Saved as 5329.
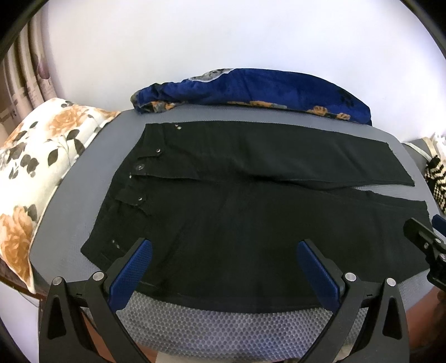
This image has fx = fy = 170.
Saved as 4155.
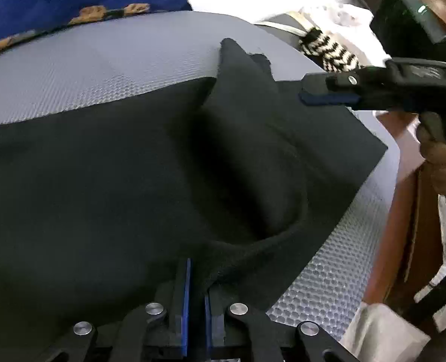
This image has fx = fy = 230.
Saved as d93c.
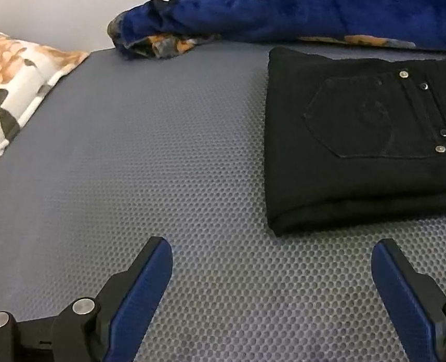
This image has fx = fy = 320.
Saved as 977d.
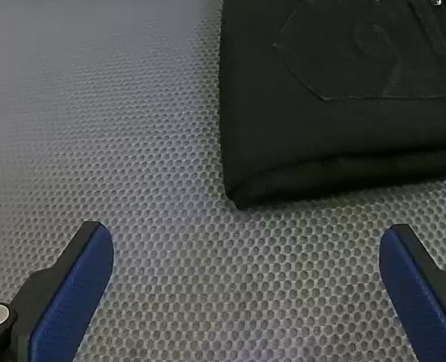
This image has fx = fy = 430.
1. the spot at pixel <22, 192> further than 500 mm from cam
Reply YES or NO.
NO
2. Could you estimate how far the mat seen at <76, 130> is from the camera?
308 mm
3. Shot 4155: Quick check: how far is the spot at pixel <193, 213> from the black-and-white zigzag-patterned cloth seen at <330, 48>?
818 mm
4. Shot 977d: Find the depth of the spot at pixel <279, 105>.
261 mm
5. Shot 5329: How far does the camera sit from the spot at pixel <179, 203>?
250 mm
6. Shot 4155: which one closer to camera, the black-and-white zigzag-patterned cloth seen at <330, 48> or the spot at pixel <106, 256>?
the spot at pixel <106, 256>
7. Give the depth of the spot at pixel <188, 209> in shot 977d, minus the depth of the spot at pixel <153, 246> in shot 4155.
135 mm
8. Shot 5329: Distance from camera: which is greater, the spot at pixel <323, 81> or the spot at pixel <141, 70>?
the spot at pixel <141, 70>
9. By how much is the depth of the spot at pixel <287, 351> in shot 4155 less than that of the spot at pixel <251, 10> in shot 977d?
246 mm
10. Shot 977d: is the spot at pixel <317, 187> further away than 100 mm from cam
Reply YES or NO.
YES
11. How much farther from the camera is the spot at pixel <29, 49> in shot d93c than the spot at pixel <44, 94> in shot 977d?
136 mm
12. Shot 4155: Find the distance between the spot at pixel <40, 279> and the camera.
88 mm
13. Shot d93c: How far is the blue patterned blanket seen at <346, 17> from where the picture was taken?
371 mm
